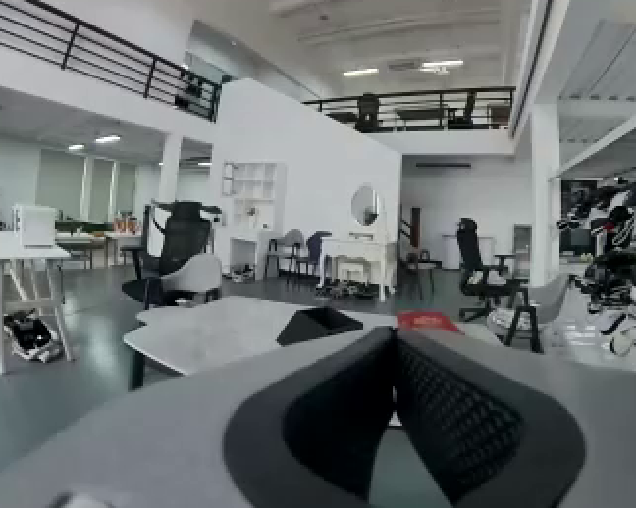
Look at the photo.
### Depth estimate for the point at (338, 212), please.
About 461.5 centimetres.

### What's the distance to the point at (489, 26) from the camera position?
503.4 centimetres from the camera.

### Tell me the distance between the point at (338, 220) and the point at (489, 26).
~629.6 centimetres

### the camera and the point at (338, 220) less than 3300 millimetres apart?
No

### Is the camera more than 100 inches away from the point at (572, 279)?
No

